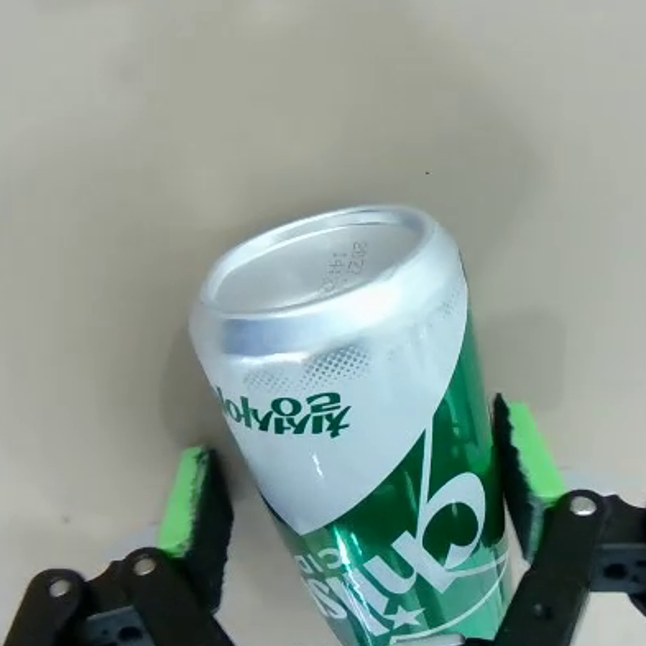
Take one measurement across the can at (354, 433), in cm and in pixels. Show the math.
True span ≈ 4.6 cm
Endpoints: (242, 452), (487, 411)
Span in the image = √((487 - 242)² + (452 - 411)²) = 248 px
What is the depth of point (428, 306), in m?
0.094
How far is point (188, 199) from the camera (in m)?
0.120
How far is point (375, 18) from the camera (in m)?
0.113
